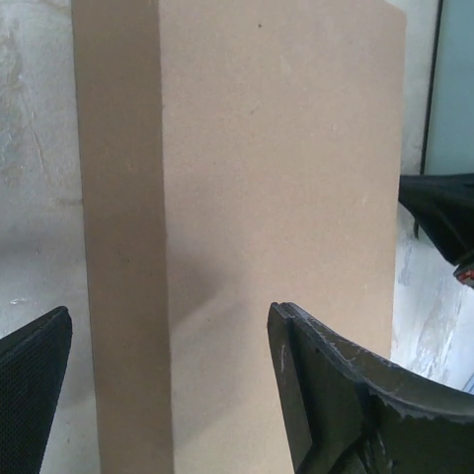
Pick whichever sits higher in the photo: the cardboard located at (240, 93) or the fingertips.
In the photo, the cardboard located at (240, 93) appears higher than the fingertips.
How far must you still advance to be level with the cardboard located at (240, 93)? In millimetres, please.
Still 68 millimetres.
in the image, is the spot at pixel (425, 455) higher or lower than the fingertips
In the image, the spot at pixel (425, 455) appears lower than the fingertips.
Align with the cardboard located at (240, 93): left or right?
Should be right.
